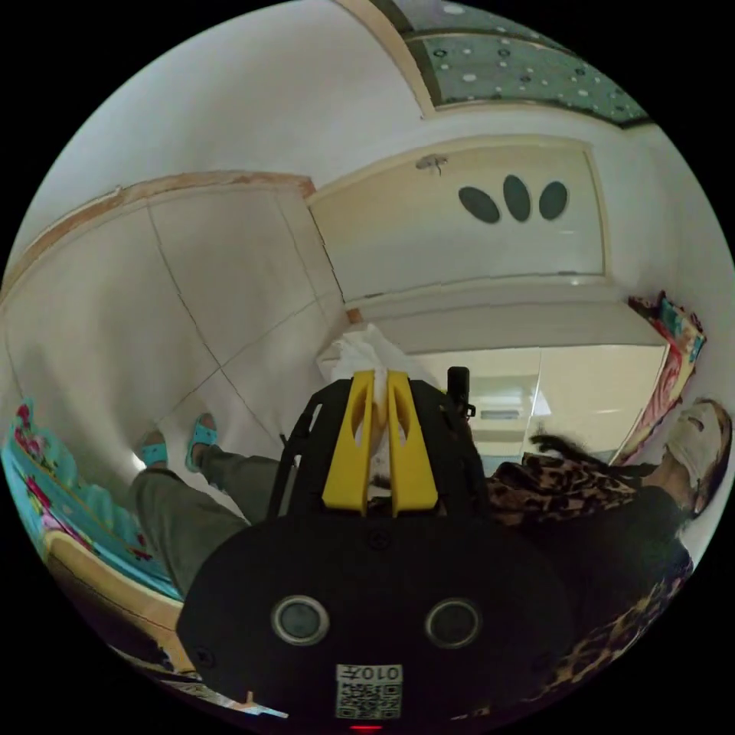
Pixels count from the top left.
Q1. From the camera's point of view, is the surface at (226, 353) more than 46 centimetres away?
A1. Yep.

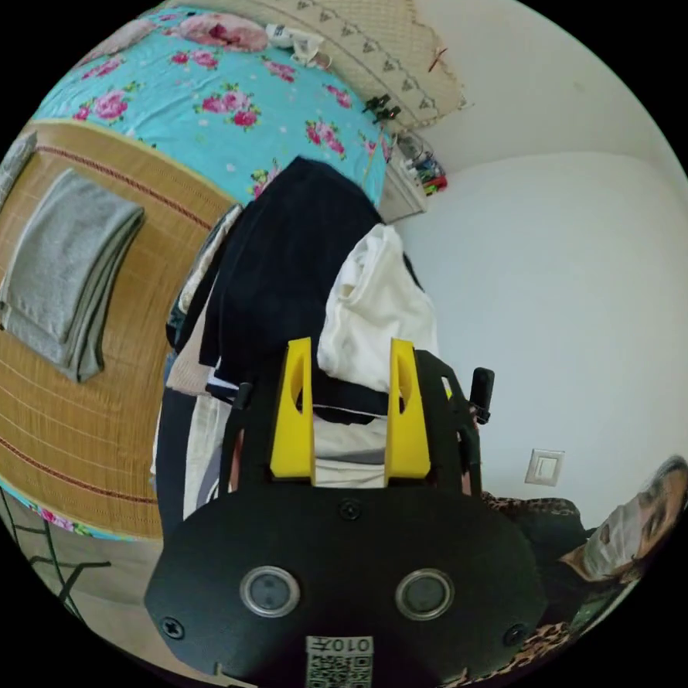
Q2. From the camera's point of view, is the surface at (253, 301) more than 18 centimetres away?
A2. Nope.

